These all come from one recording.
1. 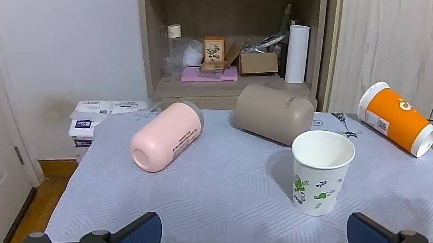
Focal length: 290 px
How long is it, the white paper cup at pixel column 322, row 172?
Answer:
9.8 cm.
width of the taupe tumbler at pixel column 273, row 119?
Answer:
7.5 cm.
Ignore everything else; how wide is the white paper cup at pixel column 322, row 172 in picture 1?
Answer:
5.6 cm.
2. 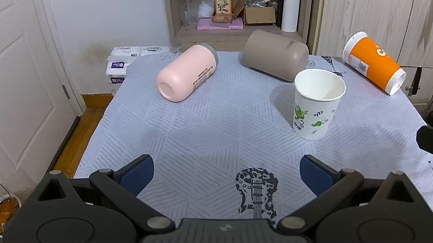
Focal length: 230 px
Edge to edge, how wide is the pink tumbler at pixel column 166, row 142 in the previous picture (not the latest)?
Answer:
6.0 cm.
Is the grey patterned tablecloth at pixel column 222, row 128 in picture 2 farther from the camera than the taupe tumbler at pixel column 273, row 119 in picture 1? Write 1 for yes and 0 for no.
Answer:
0
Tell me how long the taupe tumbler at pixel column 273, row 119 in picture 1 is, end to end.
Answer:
11.6 cm.
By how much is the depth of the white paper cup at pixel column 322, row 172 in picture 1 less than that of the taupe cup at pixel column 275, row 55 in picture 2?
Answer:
9.9 cm.
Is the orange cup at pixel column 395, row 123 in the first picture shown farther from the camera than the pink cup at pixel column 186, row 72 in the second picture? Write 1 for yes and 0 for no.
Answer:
1
